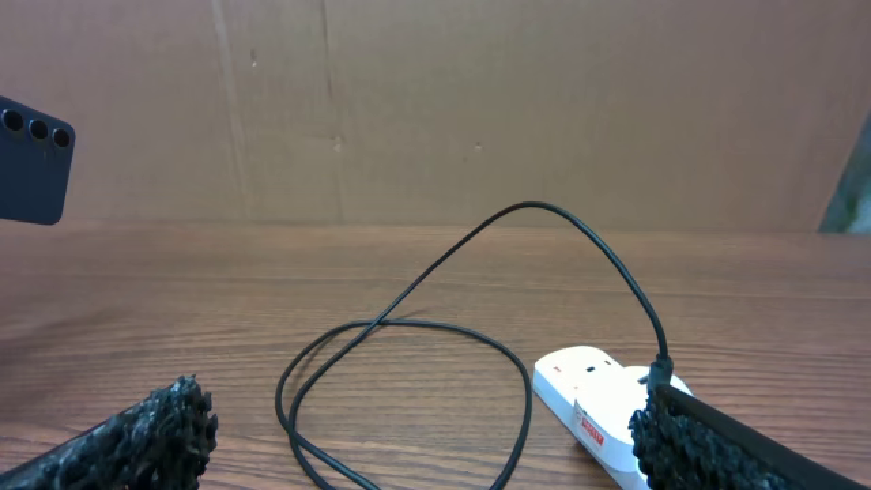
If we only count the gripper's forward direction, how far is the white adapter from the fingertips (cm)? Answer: 14.2 cm.
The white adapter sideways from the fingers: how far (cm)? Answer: 9.9 cm to the right.
